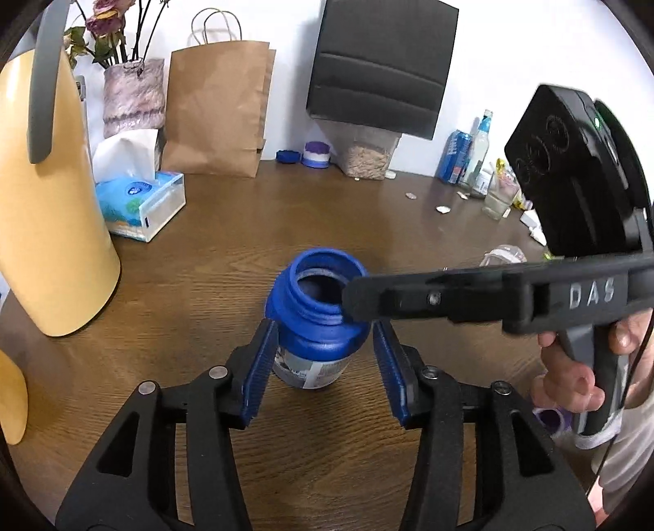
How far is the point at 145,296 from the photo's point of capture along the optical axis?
199 mm

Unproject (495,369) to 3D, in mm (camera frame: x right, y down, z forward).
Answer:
(181, 116, 202)

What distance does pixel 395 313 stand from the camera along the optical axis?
9.5cm

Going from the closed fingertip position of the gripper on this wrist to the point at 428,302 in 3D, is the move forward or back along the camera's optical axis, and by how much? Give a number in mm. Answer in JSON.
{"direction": "back", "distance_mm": 45}

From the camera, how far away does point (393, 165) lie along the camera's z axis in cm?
63.3

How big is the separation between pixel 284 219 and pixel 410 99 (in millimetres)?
329

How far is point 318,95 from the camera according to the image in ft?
1.22

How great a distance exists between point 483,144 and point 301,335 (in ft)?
2.52

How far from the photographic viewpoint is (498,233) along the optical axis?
469mm

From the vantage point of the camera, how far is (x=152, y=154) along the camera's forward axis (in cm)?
22.2

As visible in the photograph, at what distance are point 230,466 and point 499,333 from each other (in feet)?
1.02

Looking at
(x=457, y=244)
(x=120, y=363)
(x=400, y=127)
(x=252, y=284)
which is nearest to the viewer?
(x=120, y=363)

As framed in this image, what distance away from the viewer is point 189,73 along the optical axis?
319 millimetres

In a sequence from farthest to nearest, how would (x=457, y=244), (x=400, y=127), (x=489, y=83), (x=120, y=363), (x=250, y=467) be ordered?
(x=489, y=83), (x=400, y=127), (x=457, y=244), (x=120, y=363), (x=250, y=467)

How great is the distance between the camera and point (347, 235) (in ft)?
1.11

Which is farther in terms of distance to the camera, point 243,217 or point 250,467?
point 243,217

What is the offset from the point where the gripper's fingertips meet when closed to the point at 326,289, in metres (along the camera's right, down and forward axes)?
(0.001, -0.018, 0.010)

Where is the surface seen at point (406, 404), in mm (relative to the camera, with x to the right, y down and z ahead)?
(25, 45, 66)

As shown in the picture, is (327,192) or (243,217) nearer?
(243,217)

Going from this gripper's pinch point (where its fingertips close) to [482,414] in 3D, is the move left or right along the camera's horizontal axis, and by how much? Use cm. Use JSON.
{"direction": "right", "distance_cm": 5.2}

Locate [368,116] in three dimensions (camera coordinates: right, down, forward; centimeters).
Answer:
(8.1, -26.4, 40.2)

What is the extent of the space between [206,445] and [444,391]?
7.0 cm

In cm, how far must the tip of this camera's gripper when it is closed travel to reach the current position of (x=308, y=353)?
1.7

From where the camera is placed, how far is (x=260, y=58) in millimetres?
325

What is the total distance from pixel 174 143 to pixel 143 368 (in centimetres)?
42.4

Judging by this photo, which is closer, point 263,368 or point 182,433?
point 263,368

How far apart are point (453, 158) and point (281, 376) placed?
70.9 centimetres
